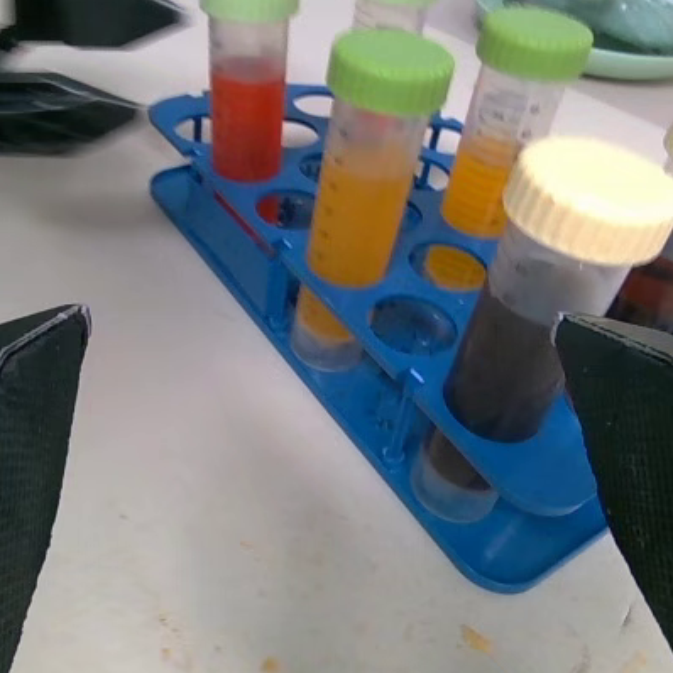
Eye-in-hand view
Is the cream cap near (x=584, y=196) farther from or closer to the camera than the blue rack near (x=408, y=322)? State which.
closer
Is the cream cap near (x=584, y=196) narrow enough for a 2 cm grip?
no
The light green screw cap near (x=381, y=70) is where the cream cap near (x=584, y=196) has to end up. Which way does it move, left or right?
left
